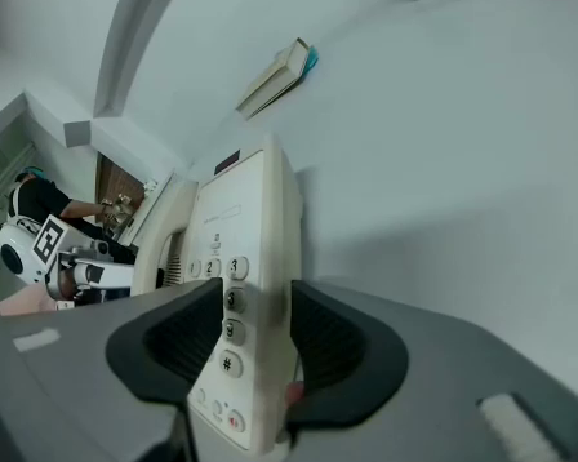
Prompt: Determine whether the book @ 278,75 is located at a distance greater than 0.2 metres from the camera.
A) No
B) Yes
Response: B

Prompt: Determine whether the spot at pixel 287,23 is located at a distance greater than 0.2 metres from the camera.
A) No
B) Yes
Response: B

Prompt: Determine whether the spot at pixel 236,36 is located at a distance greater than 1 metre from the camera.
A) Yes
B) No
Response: B

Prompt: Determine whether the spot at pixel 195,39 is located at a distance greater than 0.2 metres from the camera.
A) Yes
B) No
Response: A

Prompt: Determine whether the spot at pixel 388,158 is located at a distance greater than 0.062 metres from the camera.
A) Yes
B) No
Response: A

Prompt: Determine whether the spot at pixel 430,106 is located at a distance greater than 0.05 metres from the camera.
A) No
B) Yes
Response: B

